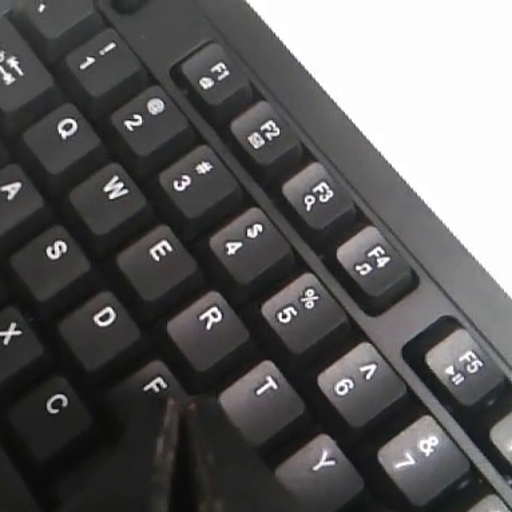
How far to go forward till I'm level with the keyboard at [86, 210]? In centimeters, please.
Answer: about 4.7 centimeters
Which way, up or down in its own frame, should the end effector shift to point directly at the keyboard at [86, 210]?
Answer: up
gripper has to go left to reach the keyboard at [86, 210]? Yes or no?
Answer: yes
